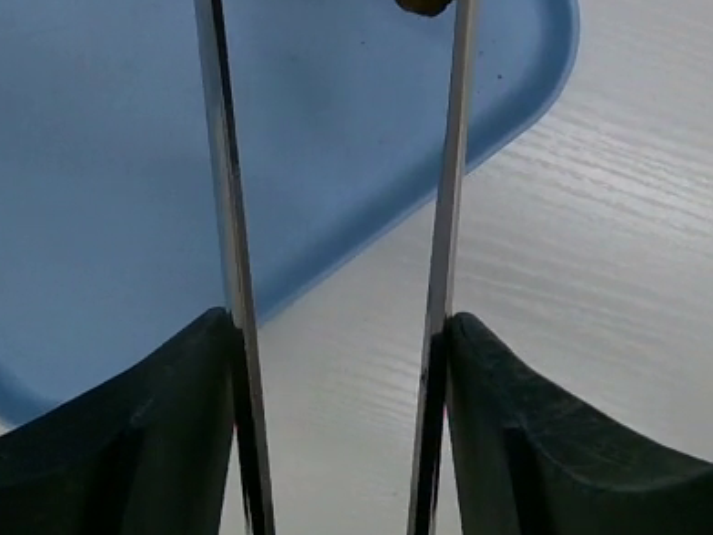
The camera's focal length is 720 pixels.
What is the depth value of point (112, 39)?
That's 20.8 centimeters.
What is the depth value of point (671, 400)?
That's 25.2 centimeters.
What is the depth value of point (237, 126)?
That's 21.7 centimeters.
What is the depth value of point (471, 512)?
That's 11.2 centimeters.
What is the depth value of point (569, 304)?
That's 24.0 centimeters.
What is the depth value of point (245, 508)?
That's 24.9 centimeters.
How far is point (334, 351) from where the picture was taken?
Depth: 23.9 centimeters.
